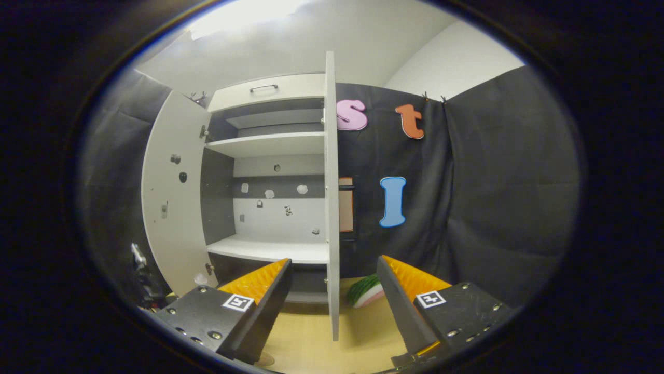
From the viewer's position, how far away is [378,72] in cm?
168.4

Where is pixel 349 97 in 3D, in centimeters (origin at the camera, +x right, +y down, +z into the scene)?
(10.0, -63.0, 84.7)

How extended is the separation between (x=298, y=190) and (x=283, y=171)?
128 mm

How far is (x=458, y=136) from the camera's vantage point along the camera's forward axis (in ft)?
2.630

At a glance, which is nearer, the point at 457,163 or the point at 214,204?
the point at 214,204

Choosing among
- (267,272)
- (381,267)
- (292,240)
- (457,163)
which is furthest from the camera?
(457,163)

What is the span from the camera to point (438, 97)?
95.3 cm

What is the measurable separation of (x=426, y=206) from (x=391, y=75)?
2.136 meters

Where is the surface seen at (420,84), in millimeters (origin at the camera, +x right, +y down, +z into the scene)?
(873, -1189, 1153)

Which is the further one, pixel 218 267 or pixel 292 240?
pixel 292 240

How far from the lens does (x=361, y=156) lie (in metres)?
0.853

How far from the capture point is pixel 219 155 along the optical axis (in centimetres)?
58.4

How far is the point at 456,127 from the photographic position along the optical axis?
32.01 inches

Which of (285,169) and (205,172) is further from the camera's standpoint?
(285,169)

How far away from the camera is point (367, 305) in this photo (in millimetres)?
621

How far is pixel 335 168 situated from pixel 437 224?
3.170ft

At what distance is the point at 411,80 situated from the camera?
129.7 centimetres

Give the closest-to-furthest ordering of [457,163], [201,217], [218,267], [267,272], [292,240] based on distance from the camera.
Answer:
[267,272], [201,217], [218,267], [292,240], [457,163]

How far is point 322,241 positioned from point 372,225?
11.90 inches

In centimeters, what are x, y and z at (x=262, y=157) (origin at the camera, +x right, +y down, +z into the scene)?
(-34.7, -18.8, 75.8)

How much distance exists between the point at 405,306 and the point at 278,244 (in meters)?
0.671

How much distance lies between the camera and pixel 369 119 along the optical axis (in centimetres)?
85.2

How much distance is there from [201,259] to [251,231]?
34.9 centimetres
